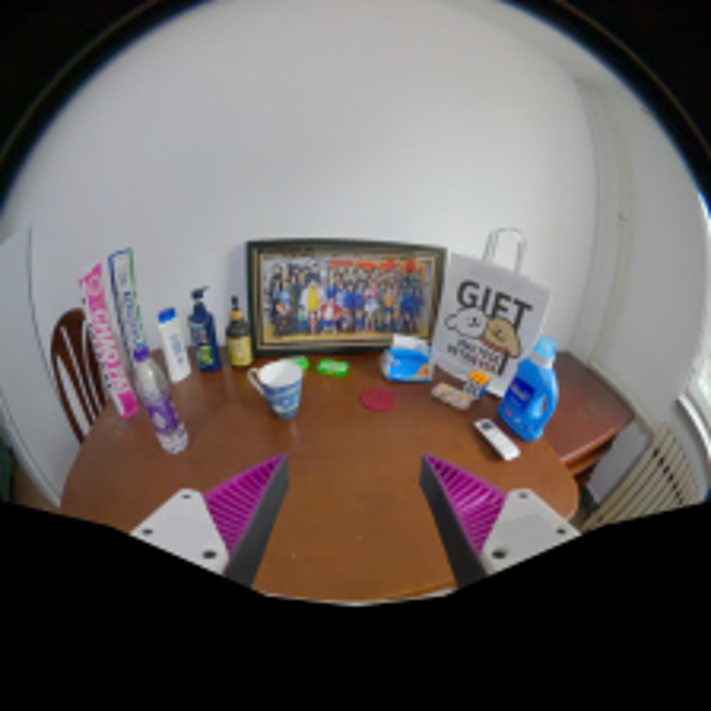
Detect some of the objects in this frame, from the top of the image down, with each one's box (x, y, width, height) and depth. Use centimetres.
- white gift bag: [432, 229, 117, 168], 66.8 cm
- framed group photo: [248, 238, 200, 118], 78.9 cm
- dark blue pump bottle: [187, 286, 35, 85], 64.4 cm
- brown glass bottle: [225, 295, 29, 73], 70.8 cm
- white bottle: [159, 308, 31, 73], 62.2 cm
- blue detergent bottle: [498, 336, 61, 105], 54.2 cm
- blue tissue pack: [381, 336, 54, 45], 74.5 cm
- clear plastic water bottle: [133, 343, 54, 111], 38.0 cm
- blue and white mug: [248, 362, 57, 57], 59.0 cm
- red round coaster: [362, 387, 35, 26], 68.5 cm
- white remote control: [473, 419, 48, 41], 59.2 cm

